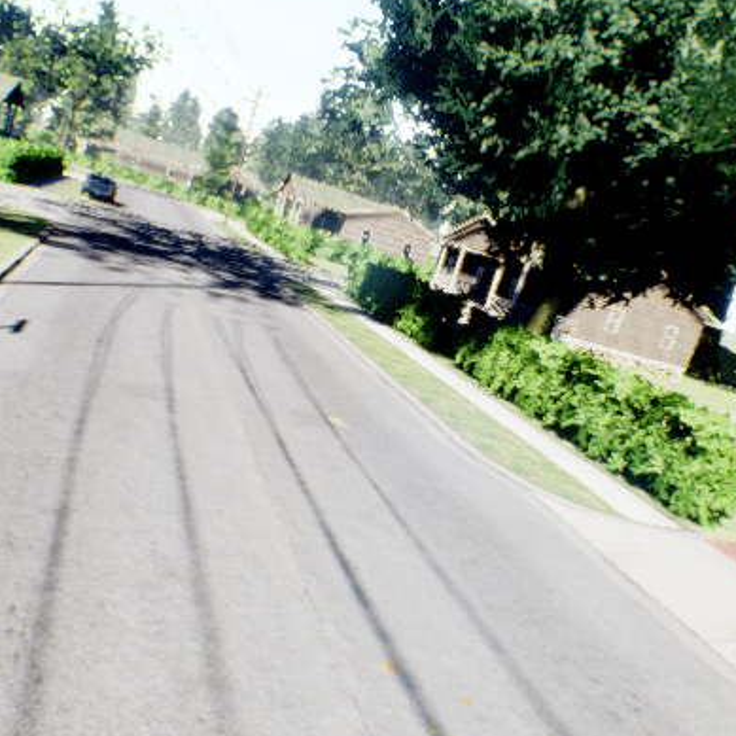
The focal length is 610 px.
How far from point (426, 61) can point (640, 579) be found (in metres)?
14.3

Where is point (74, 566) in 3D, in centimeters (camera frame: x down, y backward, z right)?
(165, -524, -243)

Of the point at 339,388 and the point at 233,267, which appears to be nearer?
the point at 339,388

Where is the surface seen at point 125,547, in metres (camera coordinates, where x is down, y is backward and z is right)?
(1.62, -5.69, -2.19)

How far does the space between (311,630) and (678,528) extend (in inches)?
315

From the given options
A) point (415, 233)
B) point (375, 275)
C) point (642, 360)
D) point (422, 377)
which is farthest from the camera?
point (415, 233)

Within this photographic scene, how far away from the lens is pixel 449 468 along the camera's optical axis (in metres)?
10.3

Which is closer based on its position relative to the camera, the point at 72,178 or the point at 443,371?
the point at 443,371

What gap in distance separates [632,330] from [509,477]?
31023mm

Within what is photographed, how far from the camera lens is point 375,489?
28.2 feet

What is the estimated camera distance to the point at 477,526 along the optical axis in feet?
27.5

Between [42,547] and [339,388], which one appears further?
[339,388]

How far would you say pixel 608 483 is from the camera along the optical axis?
12.0m

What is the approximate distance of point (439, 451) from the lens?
1113 cm

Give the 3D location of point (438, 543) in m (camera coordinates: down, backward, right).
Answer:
(2.16, -7.55, 0.88)

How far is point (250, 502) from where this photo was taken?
283 inches

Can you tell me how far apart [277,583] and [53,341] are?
706 cm

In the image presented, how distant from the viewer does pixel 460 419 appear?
13.4 meters

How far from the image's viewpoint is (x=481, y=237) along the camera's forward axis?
38.5 metres

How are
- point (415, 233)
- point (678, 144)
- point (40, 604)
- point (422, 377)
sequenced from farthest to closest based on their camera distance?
point (415, 233)
point (422, 377)
point (678, 144)
point (40, 604)

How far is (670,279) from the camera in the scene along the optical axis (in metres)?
15.5

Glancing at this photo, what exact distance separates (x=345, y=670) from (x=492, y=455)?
7060mm

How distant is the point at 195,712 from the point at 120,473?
132 inches
